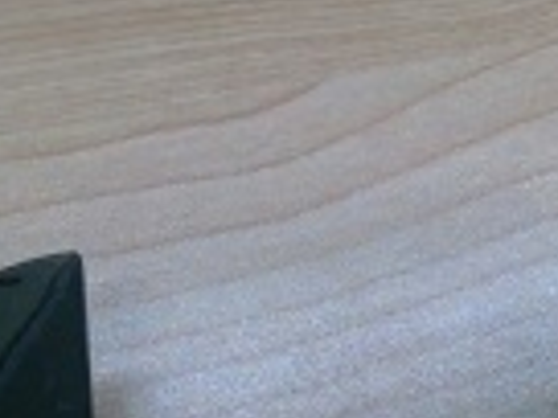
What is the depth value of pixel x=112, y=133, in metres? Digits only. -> 0.131
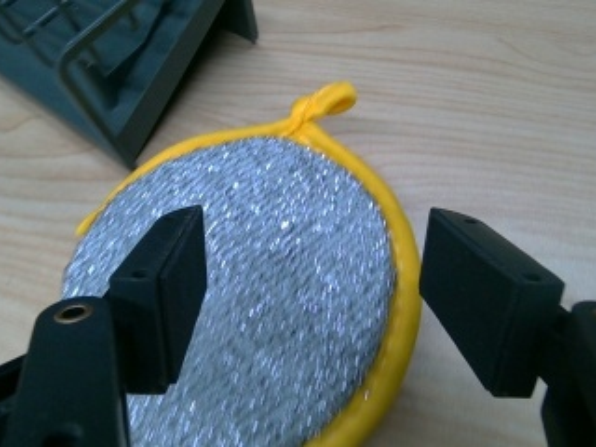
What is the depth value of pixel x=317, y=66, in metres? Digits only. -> 0.195
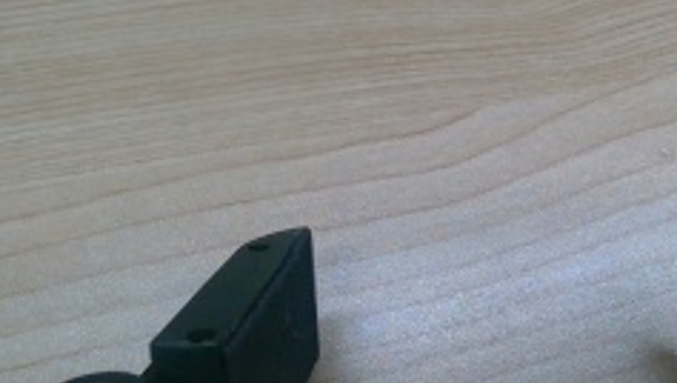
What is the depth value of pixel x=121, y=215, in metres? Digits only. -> 0.130
